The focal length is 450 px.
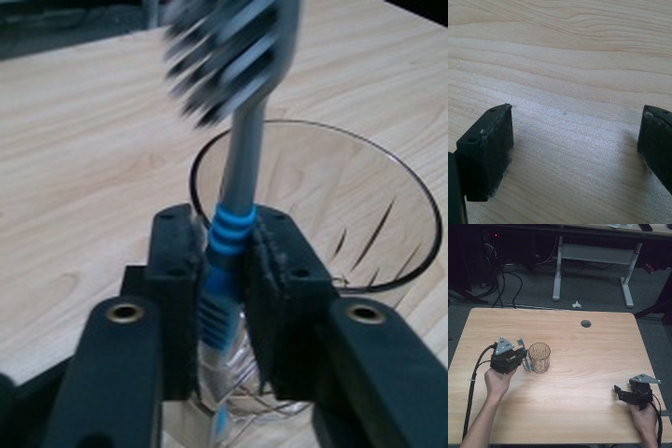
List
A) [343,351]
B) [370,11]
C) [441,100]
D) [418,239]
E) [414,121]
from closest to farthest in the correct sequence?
1. [343,351]
2. [418,239]
3. [414,121]
4. [441,100]
5. [370,11]

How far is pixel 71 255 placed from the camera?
23.6cm

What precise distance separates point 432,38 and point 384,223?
0.445 metres

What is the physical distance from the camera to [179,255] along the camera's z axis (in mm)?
86

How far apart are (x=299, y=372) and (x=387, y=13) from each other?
57.6 cm

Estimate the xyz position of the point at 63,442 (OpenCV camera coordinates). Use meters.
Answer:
(-0.018, 0.024, 0.047)

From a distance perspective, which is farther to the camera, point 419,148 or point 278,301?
point 419,148

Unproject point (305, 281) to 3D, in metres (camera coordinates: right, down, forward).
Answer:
(0.013, 0.009, 0.077)

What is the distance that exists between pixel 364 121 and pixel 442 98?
0.098m

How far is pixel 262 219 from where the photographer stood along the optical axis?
9.9 centimetres

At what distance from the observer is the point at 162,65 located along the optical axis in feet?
1.298

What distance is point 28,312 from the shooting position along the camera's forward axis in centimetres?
20.9

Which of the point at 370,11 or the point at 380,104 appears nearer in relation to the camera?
the point at 380,104

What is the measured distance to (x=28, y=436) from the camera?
2.30 inches

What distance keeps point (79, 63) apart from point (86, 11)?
186.7cm

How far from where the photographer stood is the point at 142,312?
7.2 centimetres

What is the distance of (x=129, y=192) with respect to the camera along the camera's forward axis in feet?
0.908

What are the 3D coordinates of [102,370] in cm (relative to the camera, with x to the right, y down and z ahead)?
(-1.6, 2.0, 5.9)

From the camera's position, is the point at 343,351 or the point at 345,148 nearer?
the point at 343,351

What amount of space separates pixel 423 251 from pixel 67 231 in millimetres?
188

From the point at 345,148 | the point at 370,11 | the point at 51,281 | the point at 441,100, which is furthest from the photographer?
the point at 370,11

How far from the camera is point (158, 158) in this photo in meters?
0.303

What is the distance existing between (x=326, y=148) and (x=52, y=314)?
145 millimetres
